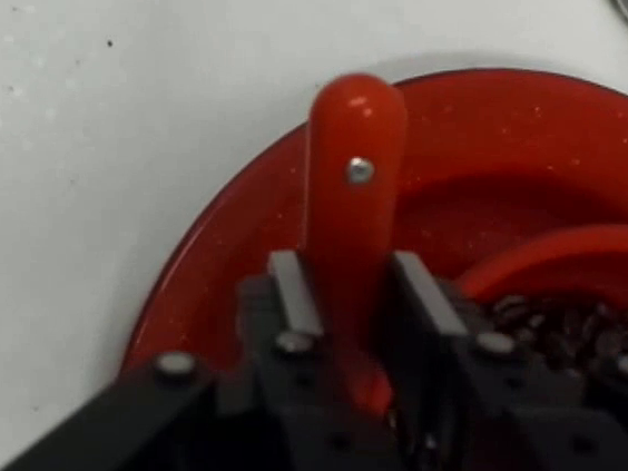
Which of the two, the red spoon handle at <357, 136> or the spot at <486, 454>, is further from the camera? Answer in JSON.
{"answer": "red spoon handle at <357, 136>"}
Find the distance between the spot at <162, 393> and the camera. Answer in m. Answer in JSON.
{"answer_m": 0.113}
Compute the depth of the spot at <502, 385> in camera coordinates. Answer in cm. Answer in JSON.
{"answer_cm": 12.5}
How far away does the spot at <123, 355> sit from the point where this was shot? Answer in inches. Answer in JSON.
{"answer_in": 9.9}
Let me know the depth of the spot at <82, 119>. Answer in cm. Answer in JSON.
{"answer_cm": 24.6}
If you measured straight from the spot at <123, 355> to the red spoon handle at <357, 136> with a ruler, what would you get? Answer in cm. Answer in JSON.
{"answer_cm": 13.2}
